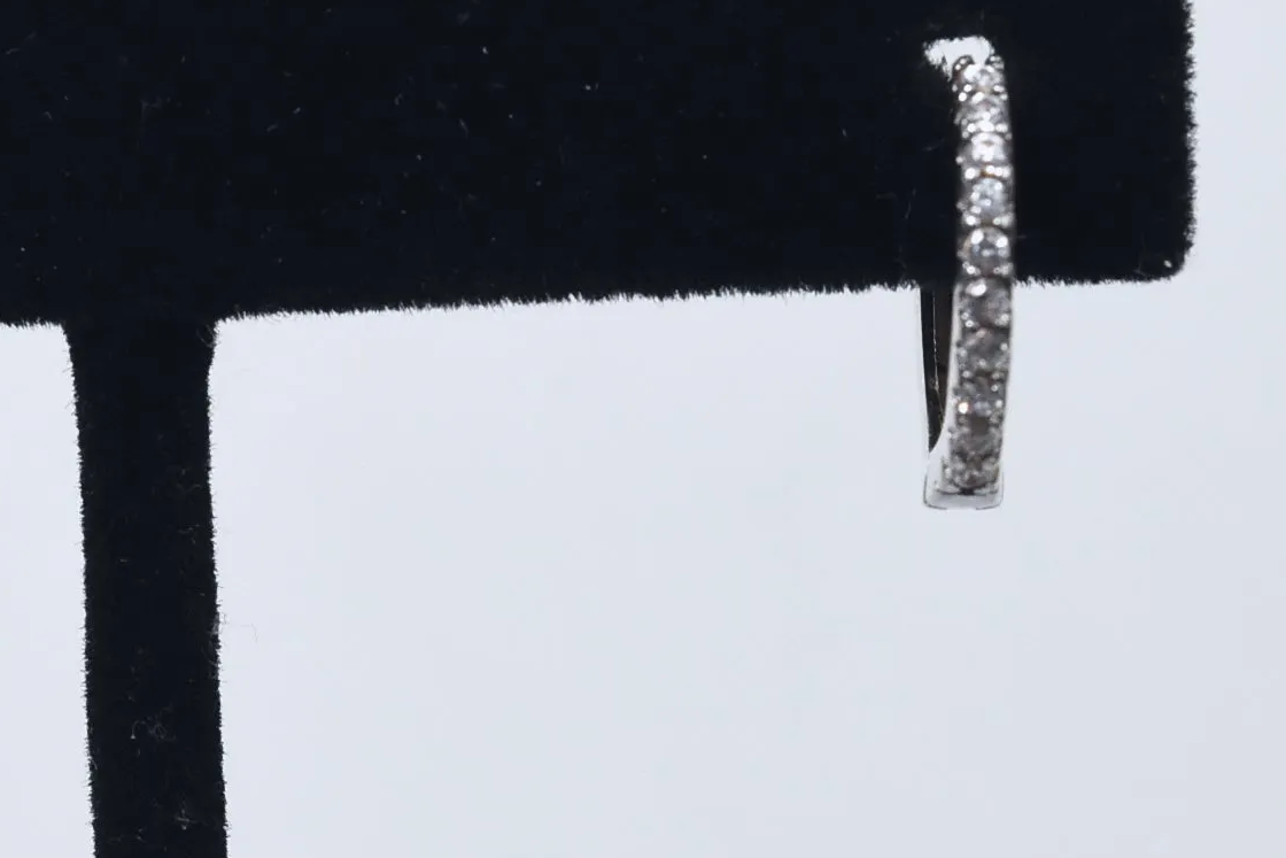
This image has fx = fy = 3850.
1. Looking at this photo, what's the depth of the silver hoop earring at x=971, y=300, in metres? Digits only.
0.121
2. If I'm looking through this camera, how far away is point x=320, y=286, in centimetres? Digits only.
12.3
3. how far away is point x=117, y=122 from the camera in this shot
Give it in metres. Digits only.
0.122
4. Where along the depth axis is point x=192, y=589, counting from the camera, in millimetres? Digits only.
127
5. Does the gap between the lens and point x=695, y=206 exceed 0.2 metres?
No.
